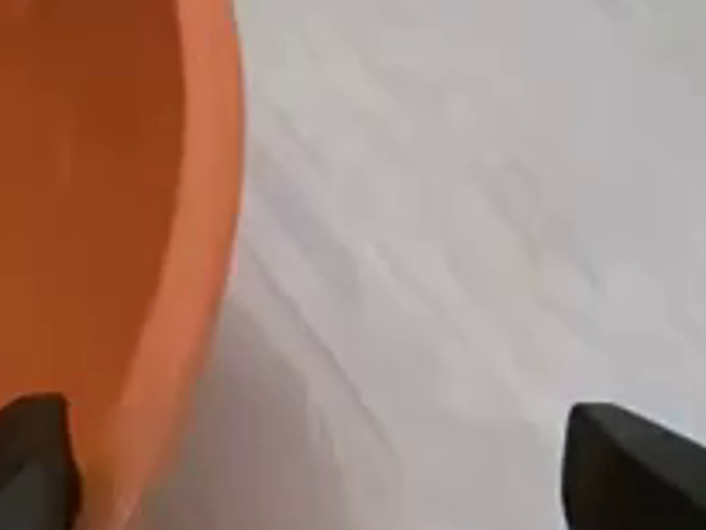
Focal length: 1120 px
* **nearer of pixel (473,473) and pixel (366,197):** pixel (473,473)
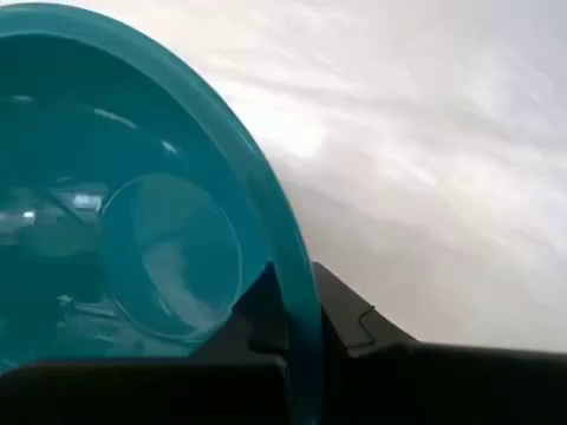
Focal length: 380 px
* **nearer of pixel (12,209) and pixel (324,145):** pixel (12,209)
